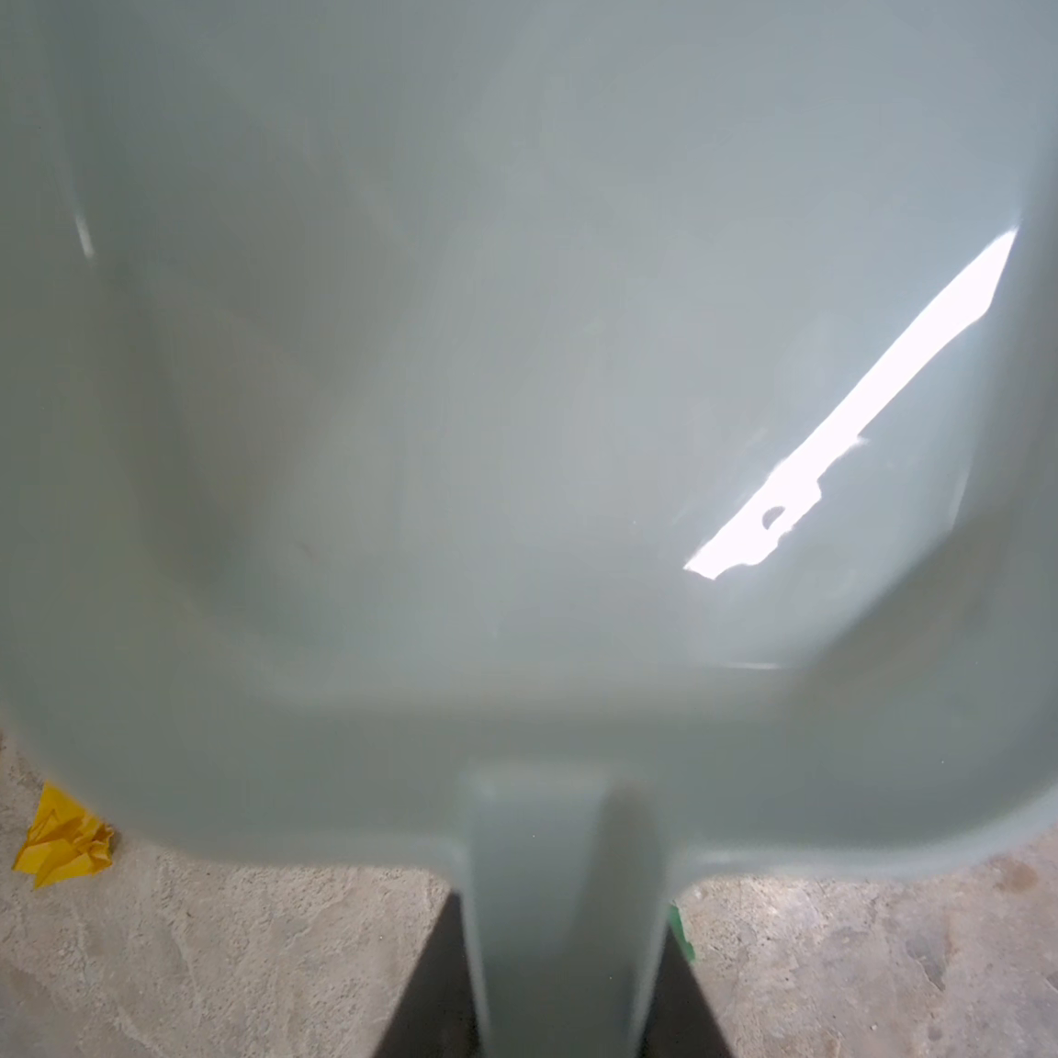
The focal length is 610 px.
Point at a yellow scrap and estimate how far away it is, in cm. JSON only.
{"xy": [62, 848], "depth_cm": 25.0}
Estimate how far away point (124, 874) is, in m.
0.263
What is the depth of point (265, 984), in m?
0.254
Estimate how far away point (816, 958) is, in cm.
21.4
